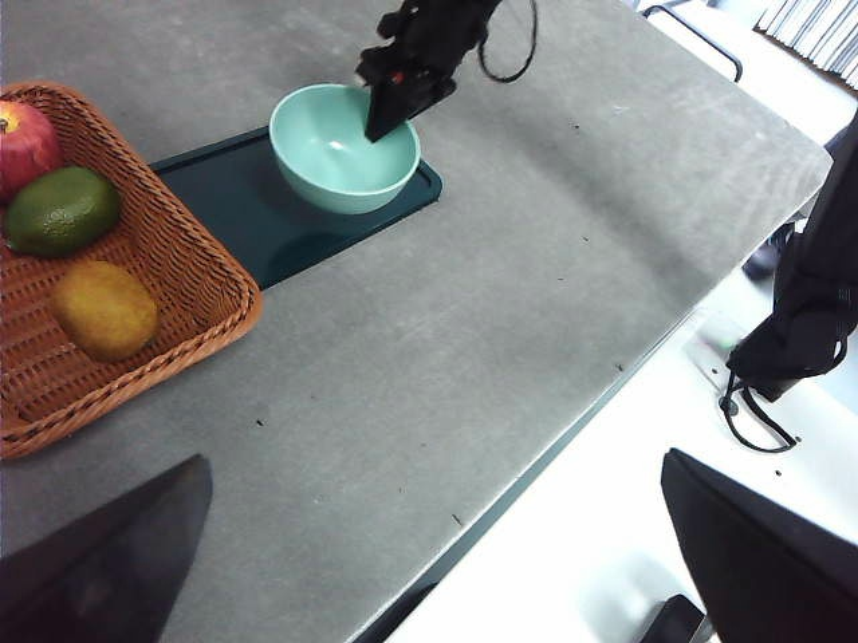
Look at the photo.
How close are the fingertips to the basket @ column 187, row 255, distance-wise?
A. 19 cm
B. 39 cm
B
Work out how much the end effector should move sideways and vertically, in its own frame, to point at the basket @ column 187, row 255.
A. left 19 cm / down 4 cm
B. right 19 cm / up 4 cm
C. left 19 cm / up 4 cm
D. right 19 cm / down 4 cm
A
